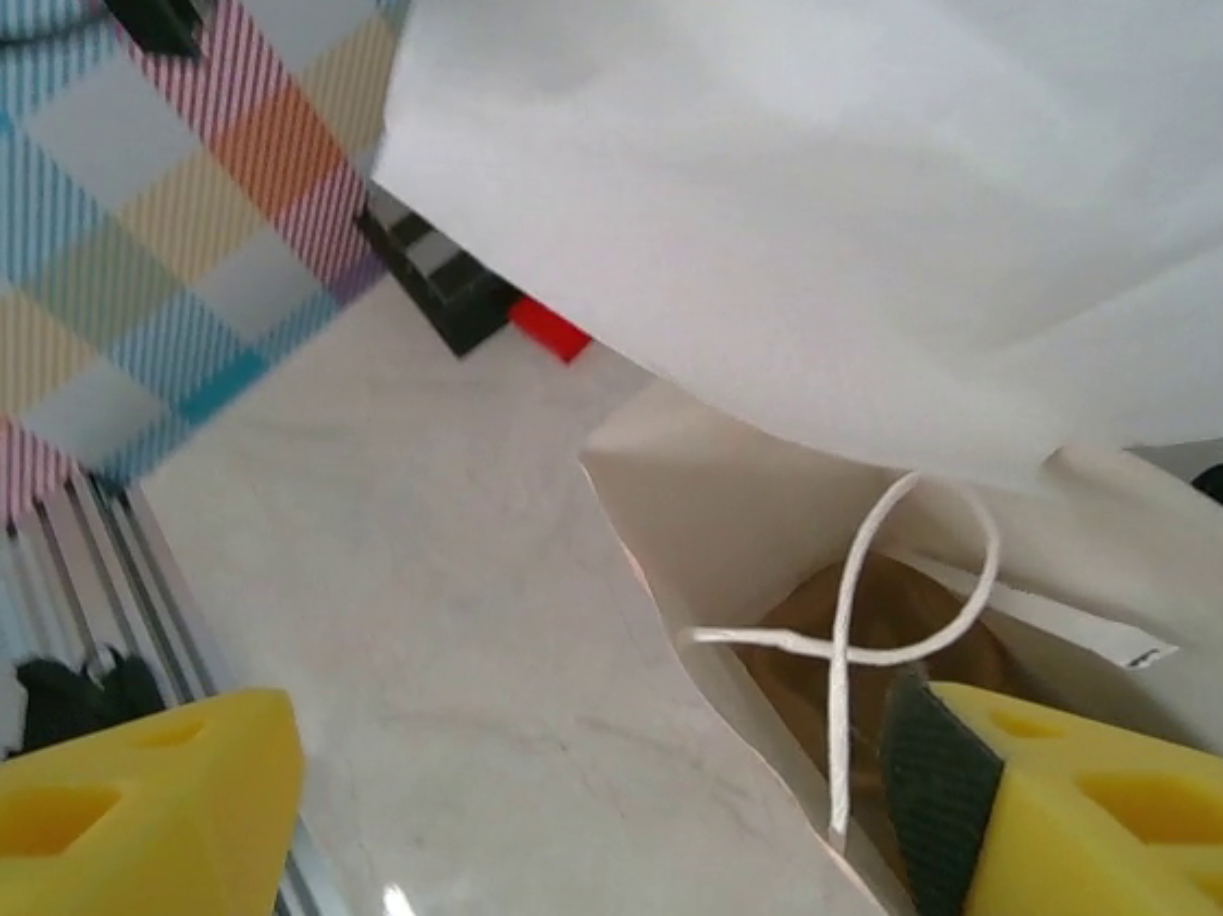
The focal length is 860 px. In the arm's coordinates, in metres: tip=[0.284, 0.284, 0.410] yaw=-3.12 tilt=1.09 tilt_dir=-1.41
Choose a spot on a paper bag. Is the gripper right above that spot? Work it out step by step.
Paper bag: at (725, 514)
Spot straight below the gripper: below the image
Offset right in the image ≈ -0.004 m
Offset up in the image ≈ 0.135 m
Image right, in the arm's axes = (cos(yaw), sin(yaw)) = (cos(-3.12), sin(-3.12)) = (-1.000, -0.022)
Image up, in the arm's axes = (-sin(yaw), cos(yaw)) = (0.022, -1.000)
Move = offset right · image right + offset up · image up = -0.004 · (-1.000, -0.022) + 0.135 · (0.022, -1.000) = (0.007, -0.135) m
Goal = tip + move = (0.284, 0.284) + (0.007, -0.135) = (0.291, 0.149) m
Length of the move = √(0.007² + (-0.135)²) = 0.135 m
Lined up (within 0.02 m)? 0.135 ≥ 0.02, so no
